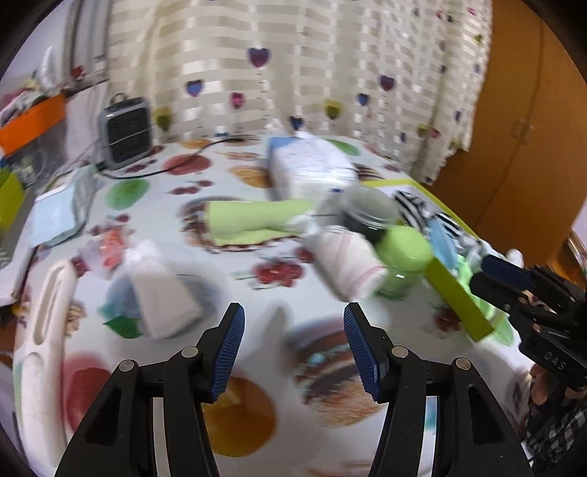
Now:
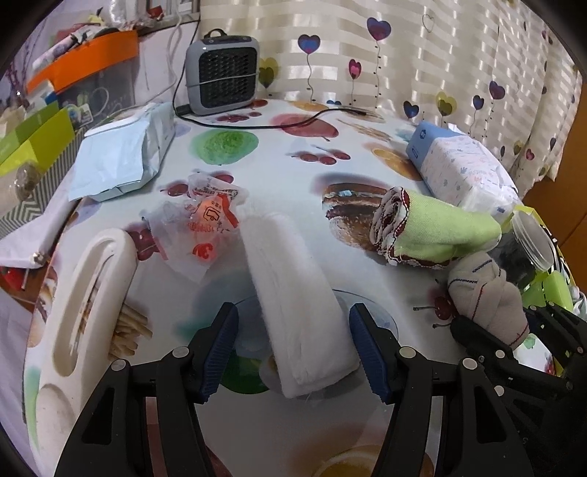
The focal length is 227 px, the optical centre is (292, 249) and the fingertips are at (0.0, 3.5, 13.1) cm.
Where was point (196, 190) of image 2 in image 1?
[104, 229]
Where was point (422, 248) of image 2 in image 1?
[232, 236]
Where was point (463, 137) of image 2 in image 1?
[303, 141]
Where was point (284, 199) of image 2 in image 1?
[158, 225]
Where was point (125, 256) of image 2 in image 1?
[70, 277]
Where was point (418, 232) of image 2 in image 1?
[218, 226]
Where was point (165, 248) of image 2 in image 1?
[92, 267]
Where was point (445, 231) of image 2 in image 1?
[240, 220]
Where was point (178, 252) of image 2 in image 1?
[97, 267]
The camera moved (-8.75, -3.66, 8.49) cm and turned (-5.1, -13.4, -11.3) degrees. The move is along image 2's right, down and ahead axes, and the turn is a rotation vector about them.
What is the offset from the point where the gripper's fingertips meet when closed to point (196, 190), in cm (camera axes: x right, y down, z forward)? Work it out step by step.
Match in image 1: (104, 229)
Lens distortion: too large to triangulate
Estimated depth ≈ 14.7 cm
Right of the camera ≈ -6.8 cm
Down from the camera ≈ -4.1 cm
From the fingertips = (right, down, depth) - fingertips = (-6.8, -4.1, 14.7) - (0.0, 3.5, 13.1) = (-6.8, -7.6, 1.6) cm
Between the fingers? no
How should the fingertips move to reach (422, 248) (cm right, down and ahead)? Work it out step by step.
Match in image 1: (232, 236)
Lens distortion: too large to triangulate
Estimated depth ≈ 13.1 cm
Right of the camera ≈ 8.5 cm
Down from the camera ≈ -0.1 cm
From the fingertips = (right, down, depth) - fingertips = (8.5, -0.1, 13.1) - (0.0, 3.5, 13.1) = (8.5, -3.6, 0.0) cm
Between the fingers? no
